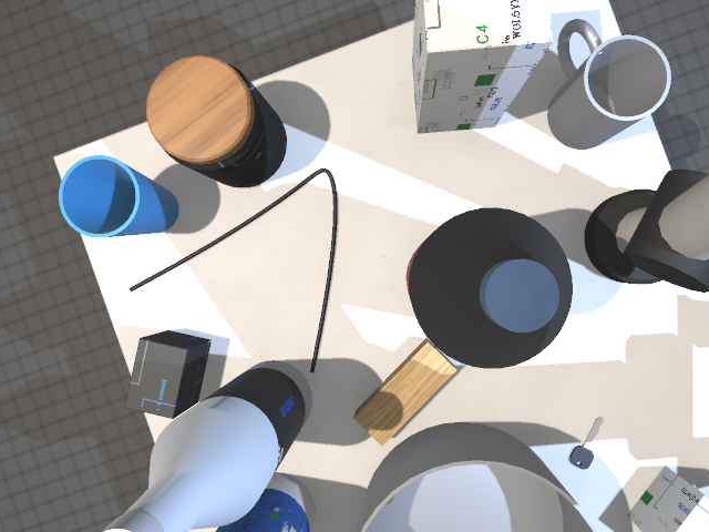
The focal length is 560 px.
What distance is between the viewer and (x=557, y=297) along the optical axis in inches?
8.86

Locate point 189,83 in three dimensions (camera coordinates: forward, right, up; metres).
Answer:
(0.428, -0.123, 0.137)

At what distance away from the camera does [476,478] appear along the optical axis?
53.1cm

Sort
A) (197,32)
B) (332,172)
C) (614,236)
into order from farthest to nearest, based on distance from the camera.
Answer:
(197,32) > (332,172) > (614,236)

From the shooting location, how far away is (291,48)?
1.164 metres

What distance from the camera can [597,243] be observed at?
493 millimetres

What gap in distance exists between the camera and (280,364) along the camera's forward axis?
538mm

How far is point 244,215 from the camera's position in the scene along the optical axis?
55.3 centimetres

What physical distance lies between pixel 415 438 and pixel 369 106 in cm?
31.7

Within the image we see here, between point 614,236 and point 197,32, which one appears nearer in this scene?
point 614,236

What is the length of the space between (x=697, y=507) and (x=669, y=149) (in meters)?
0.855

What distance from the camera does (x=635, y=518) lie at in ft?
1.669

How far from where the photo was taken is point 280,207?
1.804 ft

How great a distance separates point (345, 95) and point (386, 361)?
25.9cm

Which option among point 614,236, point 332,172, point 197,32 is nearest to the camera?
point 614,236

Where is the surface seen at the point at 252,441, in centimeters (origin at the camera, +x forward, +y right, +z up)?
(35.7, -6.4, -11.0)

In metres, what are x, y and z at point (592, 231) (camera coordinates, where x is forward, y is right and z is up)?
(0.501, 0.215, 0.032)

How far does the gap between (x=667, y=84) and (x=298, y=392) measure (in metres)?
0.387

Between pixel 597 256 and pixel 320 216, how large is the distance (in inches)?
10.17

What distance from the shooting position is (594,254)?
50.3 centimetres

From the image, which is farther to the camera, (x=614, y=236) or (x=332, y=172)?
(x=332, y=172)

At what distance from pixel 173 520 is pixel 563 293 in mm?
222
